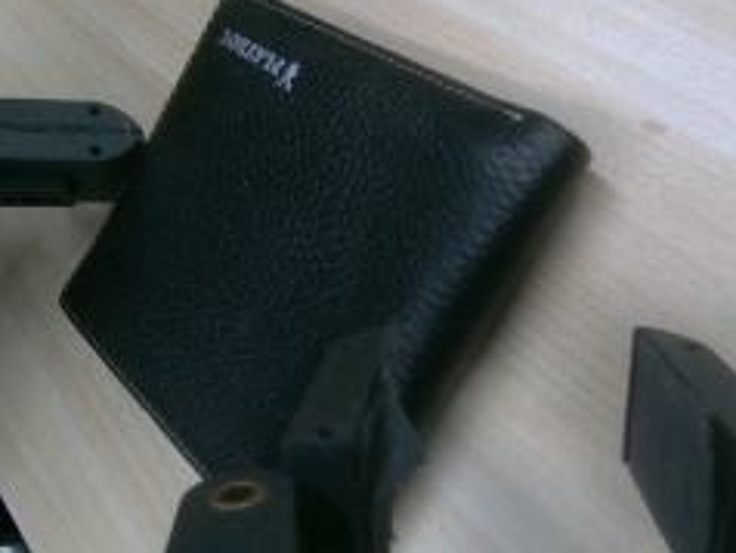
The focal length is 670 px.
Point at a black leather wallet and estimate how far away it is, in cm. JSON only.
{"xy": [341, 189], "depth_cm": 14.5}
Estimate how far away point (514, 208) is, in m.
0.127
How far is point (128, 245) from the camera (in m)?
0.176
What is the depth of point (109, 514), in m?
0.190
